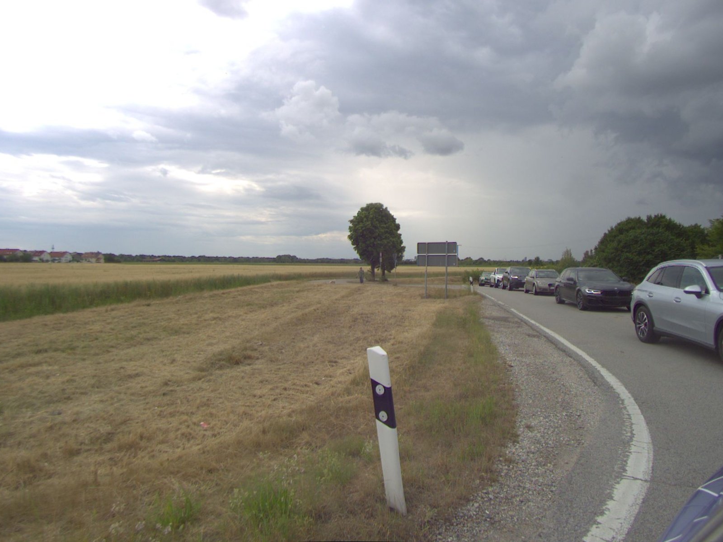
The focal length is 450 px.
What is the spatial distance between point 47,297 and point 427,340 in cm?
1347

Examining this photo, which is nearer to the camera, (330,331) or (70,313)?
(330,331)

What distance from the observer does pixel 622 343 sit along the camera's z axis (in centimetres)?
886

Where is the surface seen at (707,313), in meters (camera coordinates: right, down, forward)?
(5.38, 0.63, 7.11)

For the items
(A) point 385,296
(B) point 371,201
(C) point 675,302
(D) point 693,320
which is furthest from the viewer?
(B) point 371,201

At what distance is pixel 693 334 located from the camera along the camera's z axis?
24.8ft

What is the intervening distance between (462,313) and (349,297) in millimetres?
8404

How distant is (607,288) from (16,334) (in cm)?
1669

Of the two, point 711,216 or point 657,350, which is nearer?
point 657,350

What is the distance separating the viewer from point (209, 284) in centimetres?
2845

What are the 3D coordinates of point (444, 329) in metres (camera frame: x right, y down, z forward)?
(2.02, 1.37, 10.97)

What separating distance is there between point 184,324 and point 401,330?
6034mm

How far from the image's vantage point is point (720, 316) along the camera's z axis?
6774mm

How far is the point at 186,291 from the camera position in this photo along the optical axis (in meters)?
24.6

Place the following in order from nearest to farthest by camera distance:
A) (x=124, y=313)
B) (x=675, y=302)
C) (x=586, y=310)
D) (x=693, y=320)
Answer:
(x=693, y=320) → (x=675, y=302) → (x=124, y=313) → (x=586, y=310)

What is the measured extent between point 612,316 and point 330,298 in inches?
484

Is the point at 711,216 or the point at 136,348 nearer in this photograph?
the point at 136,348

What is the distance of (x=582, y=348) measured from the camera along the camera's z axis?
841 cm

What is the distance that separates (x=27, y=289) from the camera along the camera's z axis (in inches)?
575

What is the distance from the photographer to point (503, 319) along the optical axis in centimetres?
1397

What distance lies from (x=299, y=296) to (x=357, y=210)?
27.5 m

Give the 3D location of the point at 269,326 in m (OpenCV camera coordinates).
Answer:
(-2.50, 1.43, 12.08)

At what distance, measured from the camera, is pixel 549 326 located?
11505 millimetres
